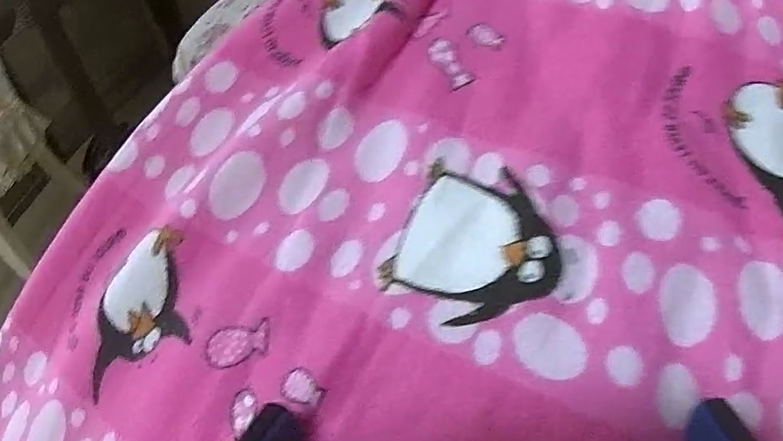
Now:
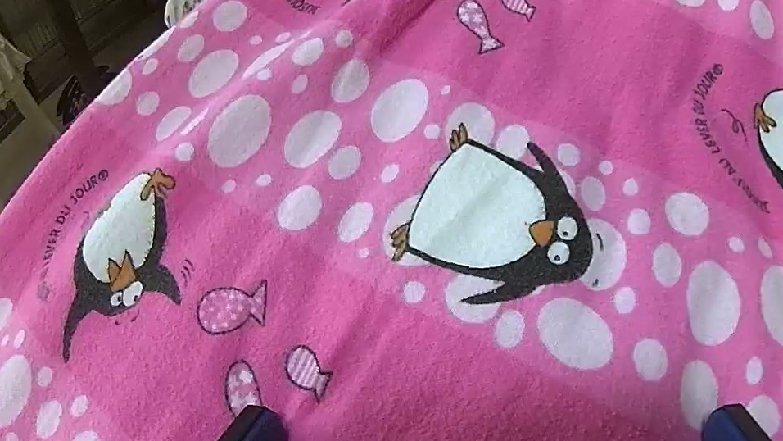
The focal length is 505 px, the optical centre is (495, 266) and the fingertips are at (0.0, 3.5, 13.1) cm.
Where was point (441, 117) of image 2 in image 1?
[420, 154]
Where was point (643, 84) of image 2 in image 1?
[612, 97]
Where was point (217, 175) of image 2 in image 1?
[220, 227]
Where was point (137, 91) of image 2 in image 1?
[144, 155]
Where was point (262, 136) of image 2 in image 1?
[258, 188]
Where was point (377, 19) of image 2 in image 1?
[353, 67]
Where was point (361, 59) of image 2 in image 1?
[343, 106]
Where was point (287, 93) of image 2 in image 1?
[277, 146]
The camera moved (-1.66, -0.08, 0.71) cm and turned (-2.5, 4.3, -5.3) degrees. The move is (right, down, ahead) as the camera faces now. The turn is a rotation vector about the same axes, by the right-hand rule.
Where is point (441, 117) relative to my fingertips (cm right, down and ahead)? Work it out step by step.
In image 1: (420, 154)
Lens distortion: small
With the camera's turn undone = (420, 154) rotated by (2.5, -4.3, 5.3) degrees = (392, 121)
Shift in x = 392 - 441 = -49 px
Pixels from centre = 392 - 495 = -103 px
Depth = (focal length × move right - pixels from centre × move ahead) / shift = (505 × (-1.66) - (-103) × 0.71) / (-49) = (-838.3 - (-73.13)) / (-49) = -765.17 / (-49) = 15.6 cm
Right of the camera ≈ -1.7 cm
Down from the camera ≈ -4.8 cm
Offset = (right, down, depth) - fingertips = (-1.7, -4.8, 15.6) - (0.0, 3.5, 13.1) = (-1.7, -8.3, 2.5) cm
Would closing now pinch that exact spot? no
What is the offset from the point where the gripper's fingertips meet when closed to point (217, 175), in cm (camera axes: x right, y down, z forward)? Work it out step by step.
In image 1: (220, 227)
Lens distortion: noticeable, but triangulation still works here
With the camera's turn undone = (220, 227) rotated by (2.5, -4.3, 5.3) degrees = (173, 174)
Shift in x = 173 - 217 = -44 px
Pixels from centre = 173 - 495 = -322 px
Depth = (focal length × move right - pixels from centre × move ahead) / shift = (505 × (-1.66) - (-322) × 0.71) / (-44) = (-838.3 - (-228.62)) / (-44) = -609.68 / (-44) = 13.9 cm
Right of the camera ≈ -8.8 cm
Down from the camera ≈ -2.8 cm
Offset = (right, down, depth) - fingertips = (-8.8, -2.8, 13.9) - (0.0, 3.5, 13.1) = (-8.8, -6.3, 0.8) cm
Would closing now pinch that exact spot? no
